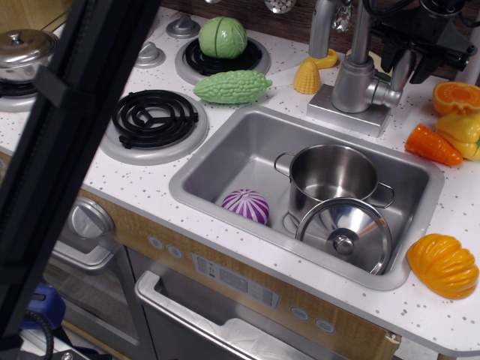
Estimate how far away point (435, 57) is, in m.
0.455
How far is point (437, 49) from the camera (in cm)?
45.5
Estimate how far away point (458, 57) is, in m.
0.457
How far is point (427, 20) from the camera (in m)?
0.424
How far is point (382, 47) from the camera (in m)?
0.474
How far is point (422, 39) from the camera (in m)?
0.445
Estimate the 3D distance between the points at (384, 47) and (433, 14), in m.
0.065
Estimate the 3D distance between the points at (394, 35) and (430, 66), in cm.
4.8
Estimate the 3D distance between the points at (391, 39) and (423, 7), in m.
0.063
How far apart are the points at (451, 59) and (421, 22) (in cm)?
5.8
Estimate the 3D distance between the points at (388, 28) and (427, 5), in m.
0.063
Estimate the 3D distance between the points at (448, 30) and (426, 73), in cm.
4.8
